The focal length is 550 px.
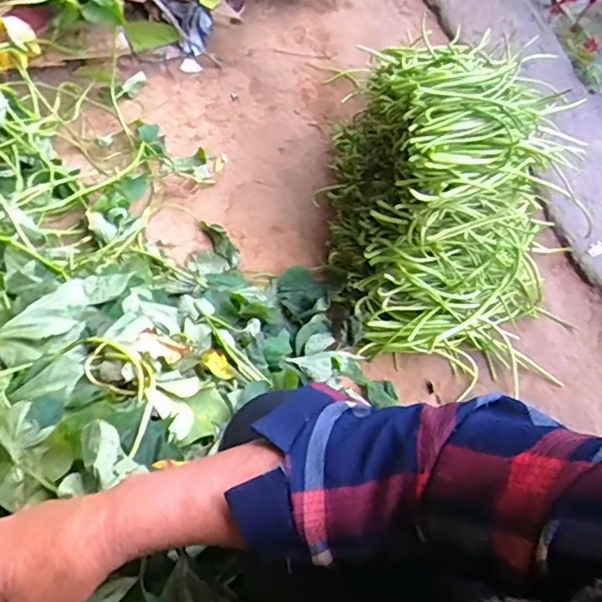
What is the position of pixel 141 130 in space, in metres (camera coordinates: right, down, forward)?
(-0.324, -0.346, 1.114)

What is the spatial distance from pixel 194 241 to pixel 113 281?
0.901ft

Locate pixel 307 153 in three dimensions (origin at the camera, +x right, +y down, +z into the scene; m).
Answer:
(0.014, -0.310, 1.155)

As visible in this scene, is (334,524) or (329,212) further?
(329,212)

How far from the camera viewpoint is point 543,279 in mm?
1042

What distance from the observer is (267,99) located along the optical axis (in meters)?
1.210

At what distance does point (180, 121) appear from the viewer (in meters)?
1.169

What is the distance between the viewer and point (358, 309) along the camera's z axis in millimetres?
938

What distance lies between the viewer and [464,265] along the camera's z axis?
913 mm

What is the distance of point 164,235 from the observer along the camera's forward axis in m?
1.027

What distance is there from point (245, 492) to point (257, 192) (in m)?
0.840

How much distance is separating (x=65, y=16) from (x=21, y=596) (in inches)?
40.52

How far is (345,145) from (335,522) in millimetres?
819

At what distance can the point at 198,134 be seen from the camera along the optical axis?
1154mm

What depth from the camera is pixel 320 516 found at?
33.1cm

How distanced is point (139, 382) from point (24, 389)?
5.33 inches

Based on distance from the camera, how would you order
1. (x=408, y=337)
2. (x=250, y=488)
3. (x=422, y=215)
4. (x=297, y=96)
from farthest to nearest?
(x=297, y=96)
(x=408, y=337)
(x=422, y=215)
(x=250, y=488)

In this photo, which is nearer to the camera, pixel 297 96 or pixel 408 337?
pixel 408 337

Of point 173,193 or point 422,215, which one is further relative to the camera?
point 173,193

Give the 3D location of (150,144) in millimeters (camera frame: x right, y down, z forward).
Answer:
(-302, -315, 1106)

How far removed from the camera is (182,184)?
3.470 ft

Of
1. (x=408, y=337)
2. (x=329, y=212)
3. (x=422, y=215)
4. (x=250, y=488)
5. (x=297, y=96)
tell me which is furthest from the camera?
(x=297, y=96)

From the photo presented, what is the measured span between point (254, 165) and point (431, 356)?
0.523 meters
